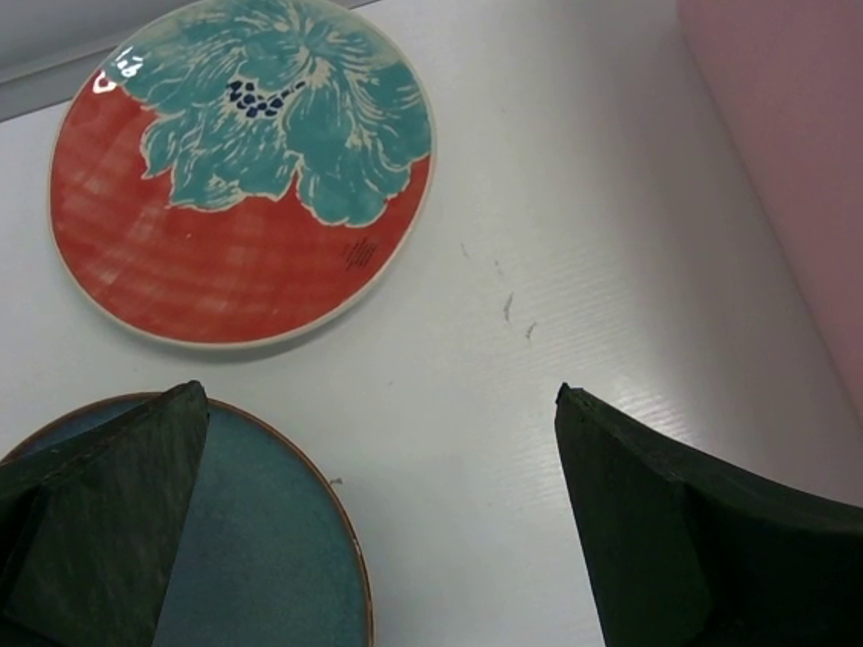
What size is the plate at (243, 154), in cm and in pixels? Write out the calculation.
True span ~ 21.3 cm
Edge pixels: (103, 307), (378, 32)
Span in the image = sqrt((378 - 103)**2 + (307 - 32)**2) = 389 px
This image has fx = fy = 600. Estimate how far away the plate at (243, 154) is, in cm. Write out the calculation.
Depth = focal length * true span / span in the image = 600 * 21.3 / 389 = 32.9 cm
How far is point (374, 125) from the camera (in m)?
0.33
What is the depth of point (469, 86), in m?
0.35
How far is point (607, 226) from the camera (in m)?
0.32
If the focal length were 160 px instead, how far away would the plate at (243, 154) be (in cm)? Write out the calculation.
Depth = focal length * true span / span in the image = 160 * 21.3 / 389 = 8.8 cm
